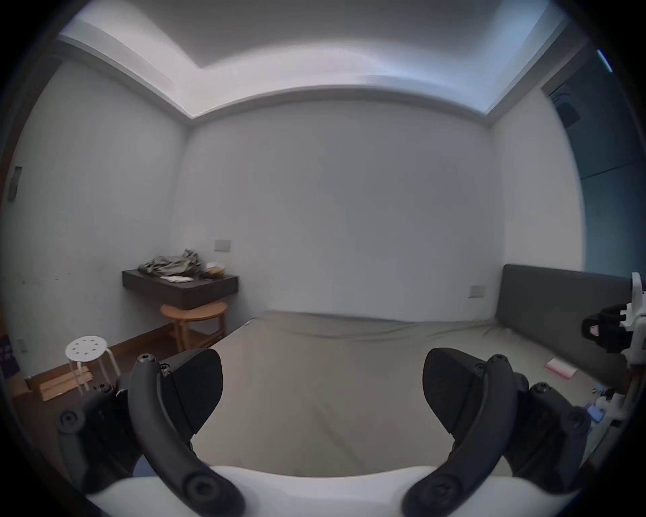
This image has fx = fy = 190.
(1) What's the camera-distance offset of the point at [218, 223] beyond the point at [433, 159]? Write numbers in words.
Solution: Twenty-six centimetres.
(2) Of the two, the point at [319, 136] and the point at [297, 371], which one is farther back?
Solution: The point at [319, 136].
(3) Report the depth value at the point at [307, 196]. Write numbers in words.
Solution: One hundred forty centimetres.
